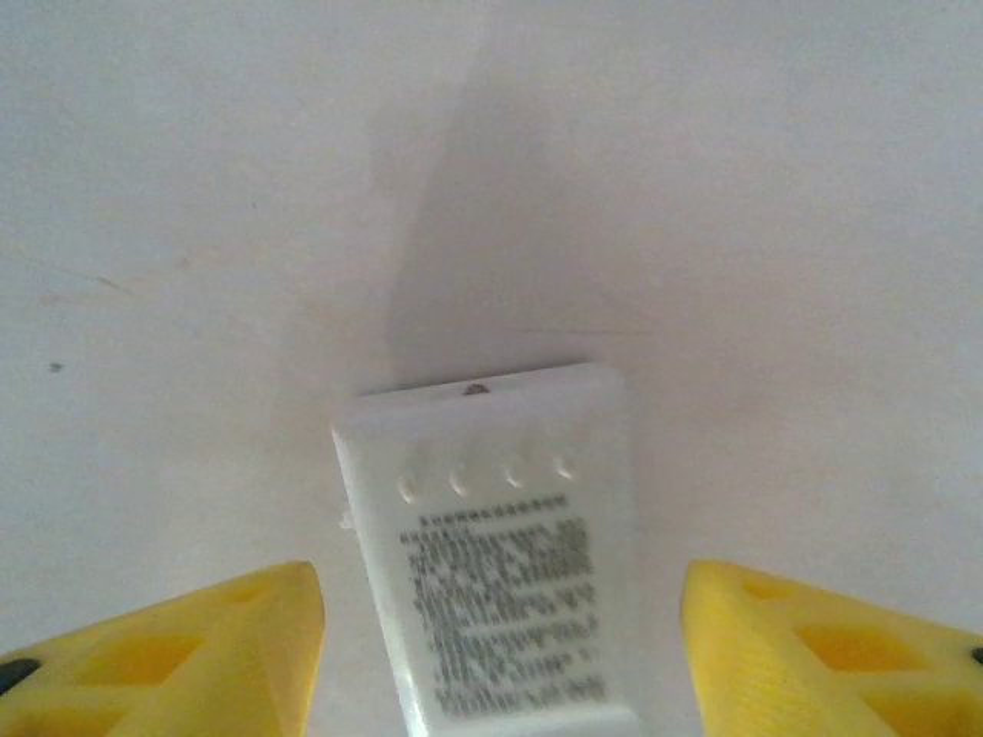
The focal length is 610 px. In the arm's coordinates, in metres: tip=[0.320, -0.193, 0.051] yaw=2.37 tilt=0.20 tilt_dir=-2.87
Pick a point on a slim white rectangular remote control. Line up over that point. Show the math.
Slim white rectangular remote control: pixel (489, 484)
Spot straight below the gripper: (497, 561)
Gap right in the picture ≈ -0.001 m
Gap up in the picture ≈ 0.014 m
Picture right, in the arm's axes = (cos(yaw), sin(yaw)) = (cos(2.37), sin(2.37)) = (-0.717, 0.697)
Picture up, in the arm's axes = (-sin(yaw), cos(yaw)) = (-0.697, -0.717)
Move = gap right * picture right + gap up * picture up = -0.001 * (-0.717, 0.697) + 0.014 * (-0.697, -0.717) = (-0.009, -0.011) m
New position = tip + move = (0.320, -0.193) + (-0.009, -0.011) = (0.311, -0.204) m
Length of the move = sqrt((-0.009)^2 + (-0.011)^2) = 0.014 m
Lined up before the move (within 0.02 m)? 0.014 < 0.02, so yes
